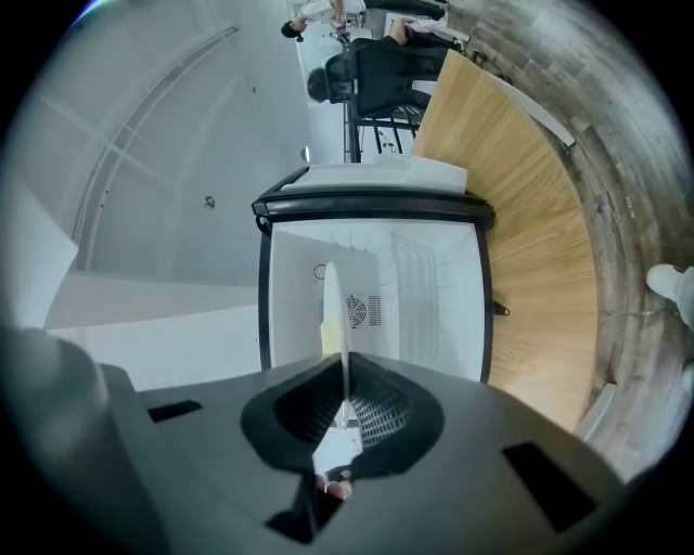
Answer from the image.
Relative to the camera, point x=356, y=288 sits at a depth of 47.4 centimetres.
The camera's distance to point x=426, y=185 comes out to 26.3 centimetres.
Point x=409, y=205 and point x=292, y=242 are 24.1 centimetres apart.
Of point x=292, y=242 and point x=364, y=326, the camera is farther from point x=364, y=326.
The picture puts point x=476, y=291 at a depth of 28.3 centimetres.
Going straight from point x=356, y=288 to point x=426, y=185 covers 31.8 centimetres.
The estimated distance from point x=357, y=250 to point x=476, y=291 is 30.4 centimetres.
